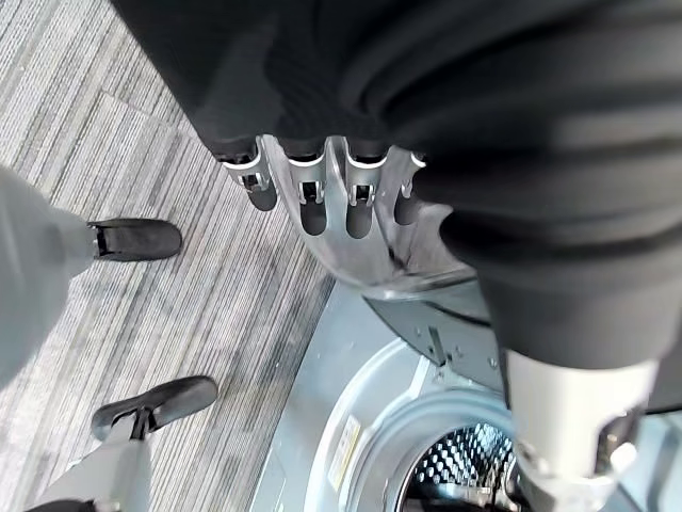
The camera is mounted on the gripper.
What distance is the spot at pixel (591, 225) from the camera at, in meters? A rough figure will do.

0.05 meters

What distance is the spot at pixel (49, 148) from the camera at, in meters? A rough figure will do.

0.49 meters

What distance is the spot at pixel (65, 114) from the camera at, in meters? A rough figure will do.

0.49 meters

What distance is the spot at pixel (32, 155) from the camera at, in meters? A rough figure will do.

0.48 meters

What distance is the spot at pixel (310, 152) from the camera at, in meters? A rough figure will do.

0.13 meters

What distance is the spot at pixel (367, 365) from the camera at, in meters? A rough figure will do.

0.46 meters

